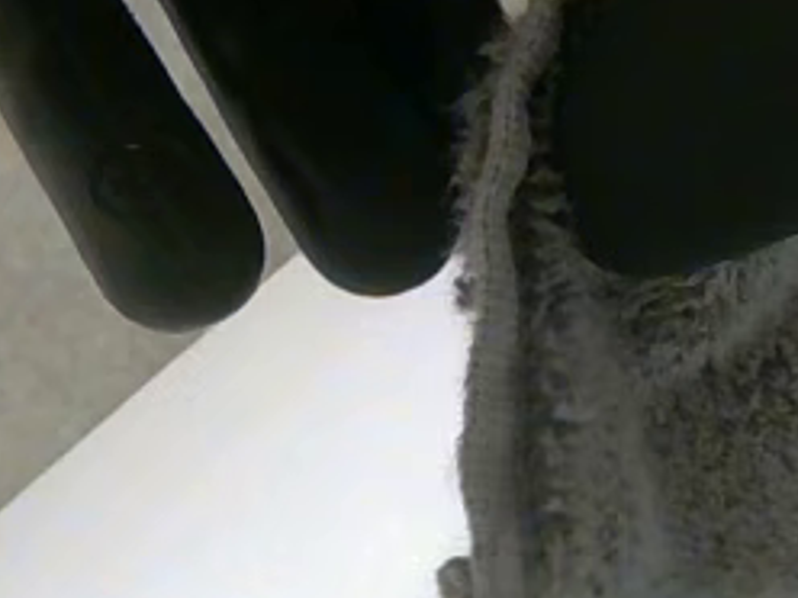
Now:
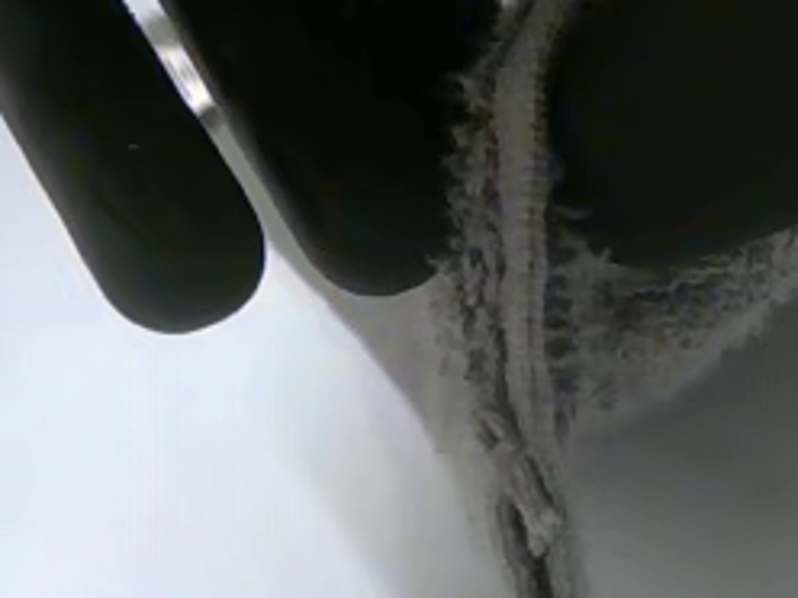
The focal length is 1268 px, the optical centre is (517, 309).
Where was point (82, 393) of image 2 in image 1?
out of view
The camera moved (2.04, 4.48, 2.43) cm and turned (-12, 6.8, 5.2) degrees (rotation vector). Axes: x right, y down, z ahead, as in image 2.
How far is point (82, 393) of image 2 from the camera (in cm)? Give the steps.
Match in image 1: out of view, so can't triangulate
Depth by eye: about 35.1 cm
